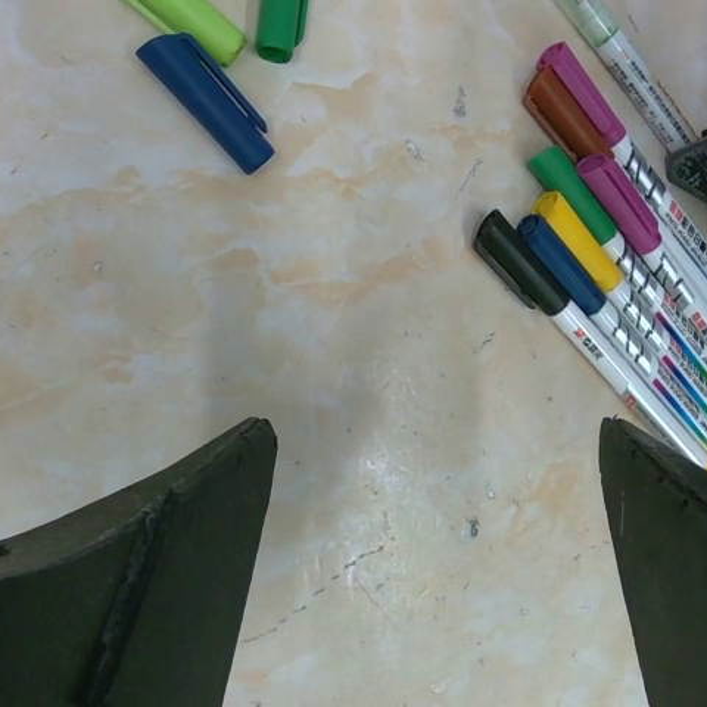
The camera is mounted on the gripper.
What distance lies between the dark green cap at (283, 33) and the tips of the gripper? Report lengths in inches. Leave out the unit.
4.9
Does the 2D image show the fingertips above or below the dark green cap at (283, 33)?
Below.
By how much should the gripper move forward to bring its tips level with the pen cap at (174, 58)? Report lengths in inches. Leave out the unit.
3.4
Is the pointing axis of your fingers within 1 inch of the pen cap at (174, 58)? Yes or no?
No.
